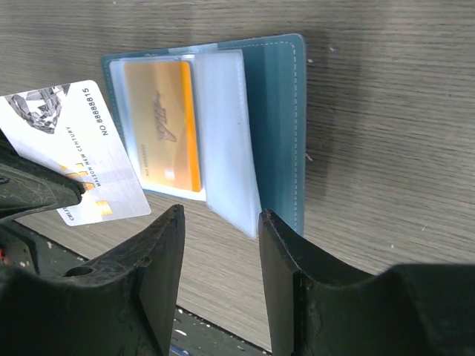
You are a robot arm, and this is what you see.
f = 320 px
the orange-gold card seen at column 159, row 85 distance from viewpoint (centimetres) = 20.4
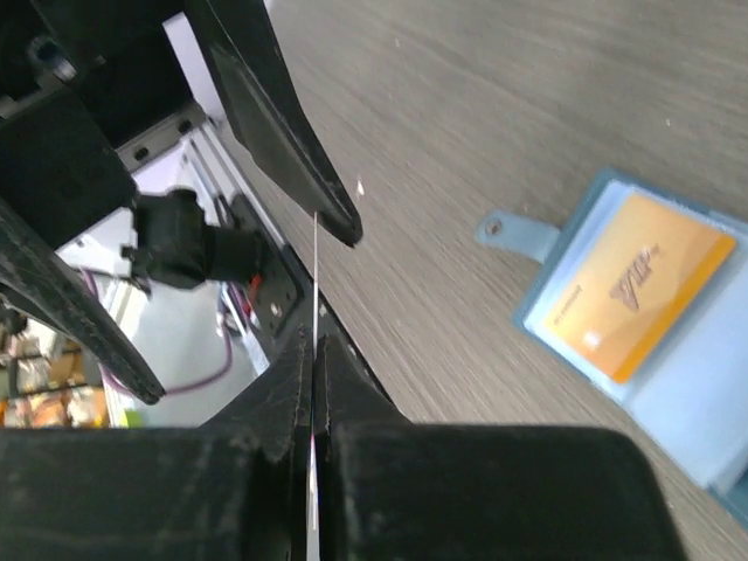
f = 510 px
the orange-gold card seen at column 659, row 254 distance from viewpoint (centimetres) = 24.6
